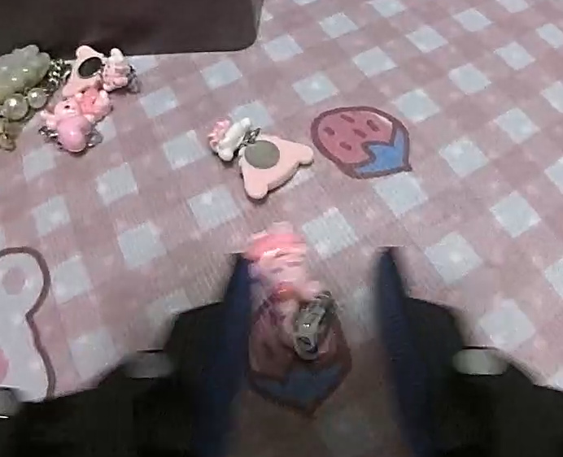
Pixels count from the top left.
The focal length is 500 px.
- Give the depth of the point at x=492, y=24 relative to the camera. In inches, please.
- around 6.9 in
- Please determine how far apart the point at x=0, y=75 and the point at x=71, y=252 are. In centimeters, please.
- around 8.8 cm
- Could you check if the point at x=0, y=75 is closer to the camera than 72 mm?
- nope
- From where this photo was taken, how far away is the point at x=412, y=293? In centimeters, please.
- around 12.9 cm
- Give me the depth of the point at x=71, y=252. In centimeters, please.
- around 14.4 cm
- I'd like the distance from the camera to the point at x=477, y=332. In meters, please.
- around 0.122 m
